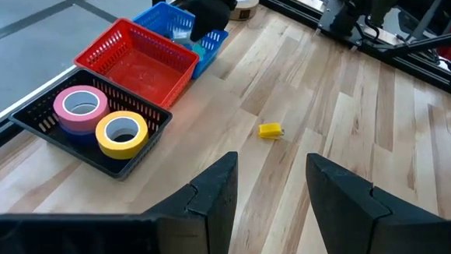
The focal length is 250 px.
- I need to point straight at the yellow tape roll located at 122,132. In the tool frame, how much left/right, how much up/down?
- 18.3 centimeters left; 6.9 centimeters down
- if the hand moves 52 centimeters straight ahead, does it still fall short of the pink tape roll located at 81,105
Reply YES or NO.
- NO
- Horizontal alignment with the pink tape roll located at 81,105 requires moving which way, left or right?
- left
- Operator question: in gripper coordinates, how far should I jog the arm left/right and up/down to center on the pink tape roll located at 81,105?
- 24.6 centimeters left; 3.8 centimeters down
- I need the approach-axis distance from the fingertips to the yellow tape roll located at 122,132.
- 21.5 centimeters
